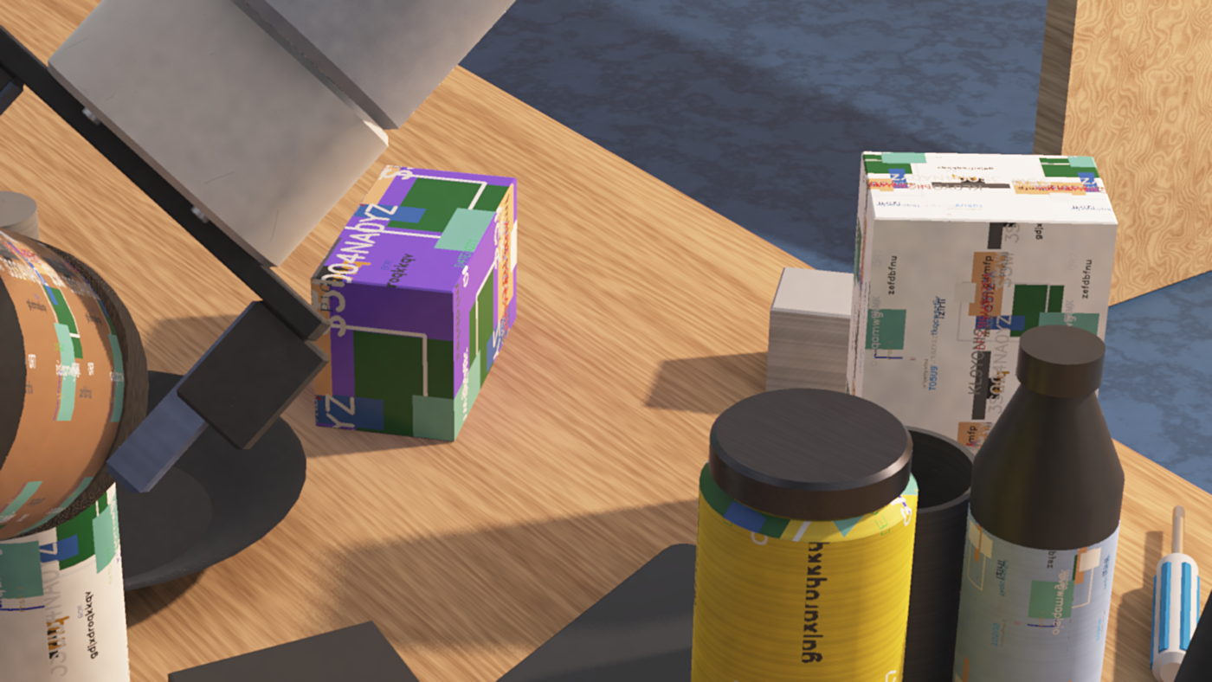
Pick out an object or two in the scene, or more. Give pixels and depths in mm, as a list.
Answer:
- block (809, 331): 1247 mm
- jar (803, 542): 902 mm

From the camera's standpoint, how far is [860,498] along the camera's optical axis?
0.901m

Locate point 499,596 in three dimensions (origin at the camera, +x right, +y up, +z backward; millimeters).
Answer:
(-44, -104, -1111)

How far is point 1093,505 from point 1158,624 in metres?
0.141

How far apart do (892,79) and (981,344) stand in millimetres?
2333

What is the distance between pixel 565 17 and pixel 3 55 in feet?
9.677

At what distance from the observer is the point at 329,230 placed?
1.415m

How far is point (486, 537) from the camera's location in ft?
3.778

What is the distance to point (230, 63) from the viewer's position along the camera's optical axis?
62.5 centimetres

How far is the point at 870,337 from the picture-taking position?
109.4cm

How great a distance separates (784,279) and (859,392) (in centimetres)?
16.4

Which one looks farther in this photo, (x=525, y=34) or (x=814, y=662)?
(x=525, y=34)

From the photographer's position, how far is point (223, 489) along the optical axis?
3.836 ft

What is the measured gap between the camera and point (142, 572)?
1115 mm

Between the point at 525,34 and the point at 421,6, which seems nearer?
the point at 421,6

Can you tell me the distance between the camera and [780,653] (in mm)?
924

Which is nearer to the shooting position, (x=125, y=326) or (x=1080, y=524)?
(x=125, y=326)

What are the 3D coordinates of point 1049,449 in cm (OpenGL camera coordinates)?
(15.5, -3.8, -95.1)
